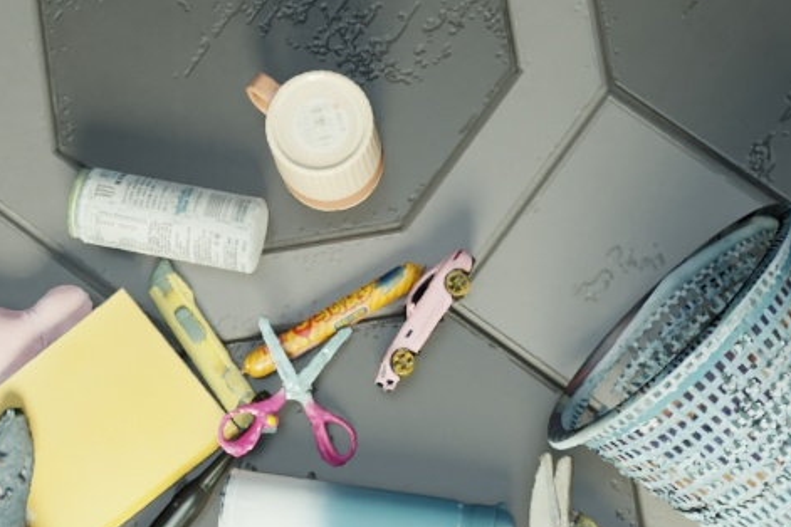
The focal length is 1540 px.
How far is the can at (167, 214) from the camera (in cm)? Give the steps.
Edge pixels: (69, 200), (266, 237)
Physical span across the line of sight ≈ 15.4 cm
Span in the image = sqrt((266 - 69)^2 + (237 - 200)^2) = 200 px
Distance = focal length * physical span / span in the image = 1540 * 15.4 / 200 = 118.6 cm
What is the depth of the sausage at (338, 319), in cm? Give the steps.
Edge pixels: (243, 371), (422, 268)
Physical span across the line of sight ≈ 15.9 cm
Span in the image = sqrt((422 - 243)^2 + (371 - 268)^2) = 207 px
Distance = focal length * physical span / span in the image = 1540 * 15.9 / 207 = 118.3 cm
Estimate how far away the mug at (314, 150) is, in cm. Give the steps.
Edge pixels: (317, 70), (318, 211)
Physical span across the line of sight ≈ 10.6 cm
Span in the image = sqrt((318 - 317)^2 + (211 - 70)^2) = 141 px
Distance = focal length * physical span / span in the image = 1540 * 10.6 / 141 = 115.8 cm
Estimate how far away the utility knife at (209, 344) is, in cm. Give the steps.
Edge pixels: (154, 266), (241, 404)
Physical span across the line of sight ≈ 12.7 cm
Span in the image = sqrt((241 - 154)^2 + (404 - 266)^2) = 163 px
Distance = focal length * physical span / span in the image = 1540 * 12.7 / 163 = 120.0 cm
